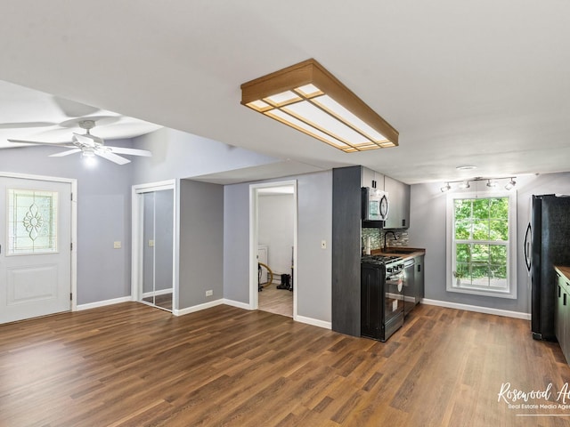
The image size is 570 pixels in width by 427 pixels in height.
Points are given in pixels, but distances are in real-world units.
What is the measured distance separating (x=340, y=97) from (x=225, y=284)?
452 centimetres

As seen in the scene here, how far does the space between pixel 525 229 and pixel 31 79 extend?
5989 mm

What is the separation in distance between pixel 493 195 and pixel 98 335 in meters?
6.23

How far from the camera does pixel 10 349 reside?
11.4 ft

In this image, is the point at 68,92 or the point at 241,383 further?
the point at 241,383

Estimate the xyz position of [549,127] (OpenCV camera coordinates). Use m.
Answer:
(2.07, -0.67, 2.37)

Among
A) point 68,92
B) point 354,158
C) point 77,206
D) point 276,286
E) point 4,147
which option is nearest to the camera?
point 68,92

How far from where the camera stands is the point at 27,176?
4.51m

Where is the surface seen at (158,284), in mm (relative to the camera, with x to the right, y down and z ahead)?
(-2233, 1246, 5301)

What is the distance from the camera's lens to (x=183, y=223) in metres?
4.92

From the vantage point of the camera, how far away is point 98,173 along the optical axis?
536cm

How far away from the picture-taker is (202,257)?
5211 mm

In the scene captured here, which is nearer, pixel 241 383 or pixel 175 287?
pixel 241 383

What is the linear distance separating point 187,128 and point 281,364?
8.18 feet

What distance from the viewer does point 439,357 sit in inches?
131

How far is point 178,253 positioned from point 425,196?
4.48m

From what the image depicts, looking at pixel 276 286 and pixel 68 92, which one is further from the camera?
pixel 276 286

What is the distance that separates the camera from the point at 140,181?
18.6 ft

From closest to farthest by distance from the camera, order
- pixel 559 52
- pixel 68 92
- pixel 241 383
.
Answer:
pixel 559 52, pixel 68 92, pixel 241 383

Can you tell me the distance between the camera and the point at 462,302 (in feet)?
16.9

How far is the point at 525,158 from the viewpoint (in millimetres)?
3443

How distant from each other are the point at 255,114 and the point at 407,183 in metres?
4.30

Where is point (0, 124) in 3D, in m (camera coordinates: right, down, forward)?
(-2.92, -0.91, 3.09)
